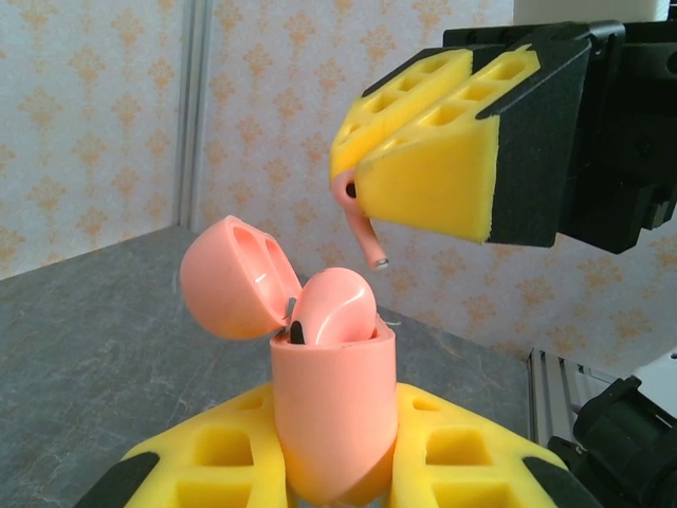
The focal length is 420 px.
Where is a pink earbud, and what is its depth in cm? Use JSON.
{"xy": [334, 309], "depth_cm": 7.7}
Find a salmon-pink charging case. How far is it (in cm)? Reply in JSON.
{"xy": [334, 388], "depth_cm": 6.7}
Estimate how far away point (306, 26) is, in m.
0.688
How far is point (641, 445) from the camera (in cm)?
33.2
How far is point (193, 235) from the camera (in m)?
0.823
